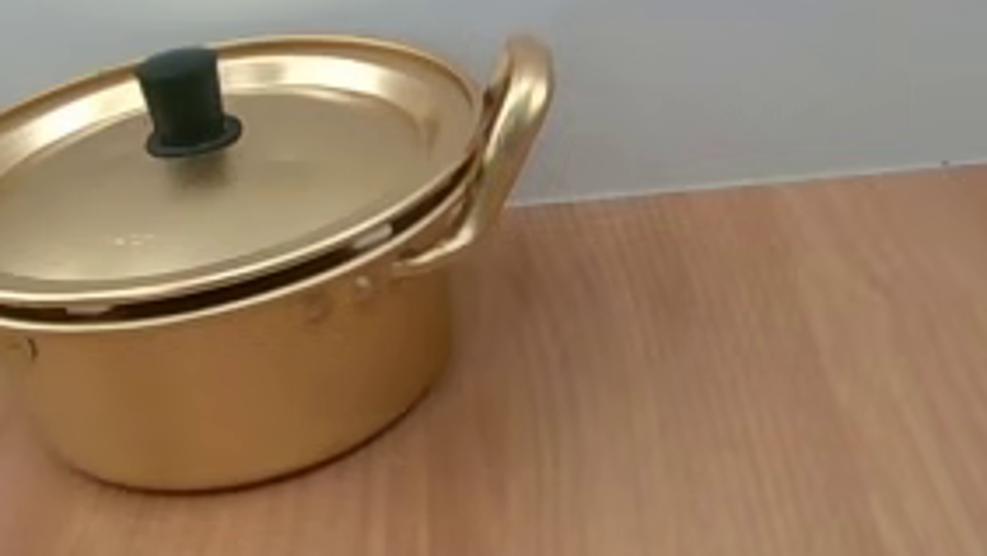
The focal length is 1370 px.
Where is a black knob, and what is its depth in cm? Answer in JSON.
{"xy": [187, 99], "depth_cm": 36.1}
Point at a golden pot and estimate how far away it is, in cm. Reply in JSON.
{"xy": [215, 295], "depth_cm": 32.5}
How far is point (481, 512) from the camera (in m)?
0.351
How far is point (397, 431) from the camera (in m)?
0.385
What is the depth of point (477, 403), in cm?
39.2
